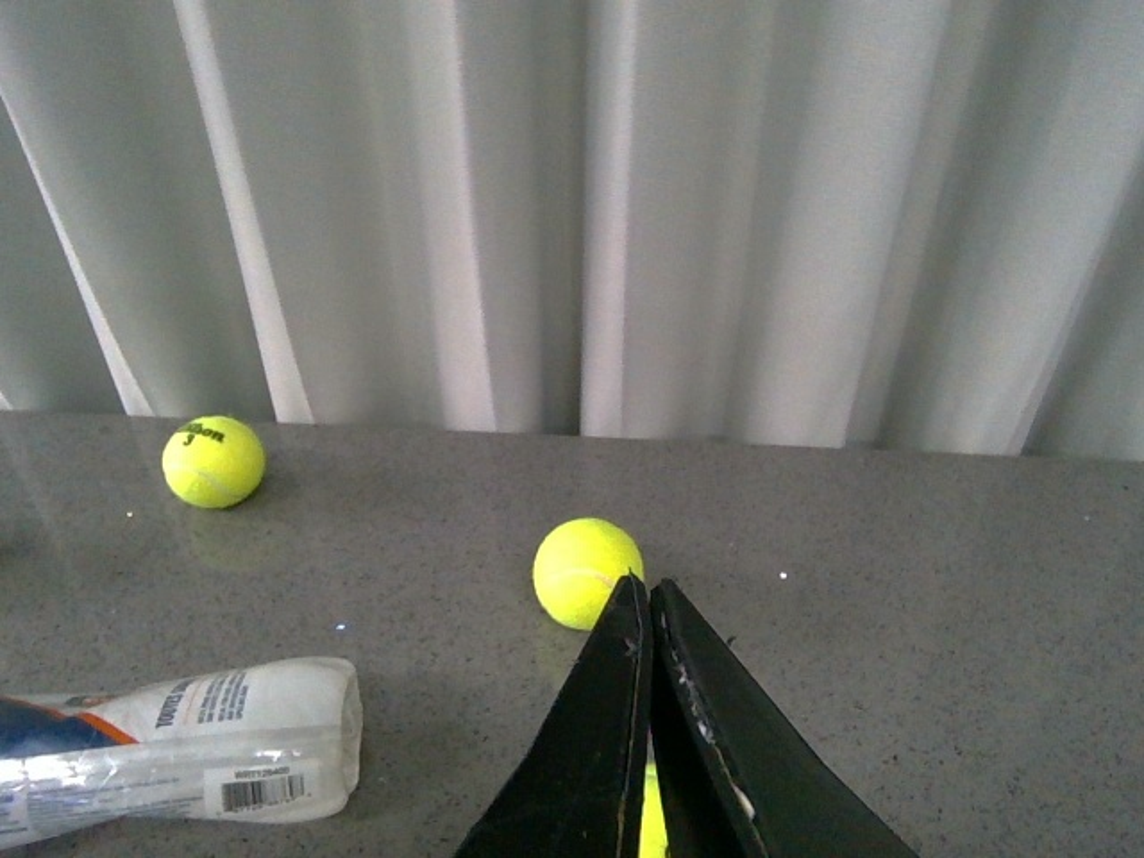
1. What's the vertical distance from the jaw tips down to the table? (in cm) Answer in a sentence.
The drop is 26 centimetres.
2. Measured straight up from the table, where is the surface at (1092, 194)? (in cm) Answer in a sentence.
It's 23 centimetres up.
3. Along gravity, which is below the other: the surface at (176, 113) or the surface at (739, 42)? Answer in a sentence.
The surface at (176, 113) is lower.
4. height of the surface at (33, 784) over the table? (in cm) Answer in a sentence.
It's 6 centimetres up.
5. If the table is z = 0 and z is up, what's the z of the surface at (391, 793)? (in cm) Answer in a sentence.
It's 0 centimetres up.
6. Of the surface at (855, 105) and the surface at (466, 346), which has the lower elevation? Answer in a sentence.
It's the surface at (466, 346).
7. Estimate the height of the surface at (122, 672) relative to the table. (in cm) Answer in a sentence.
It's 0 centimetres up.
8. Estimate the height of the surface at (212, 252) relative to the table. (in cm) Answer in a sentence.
Its height is 16 centimetres.
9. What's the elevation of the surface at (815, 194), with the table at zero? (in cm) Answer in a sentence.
It's 22 centimetres up.
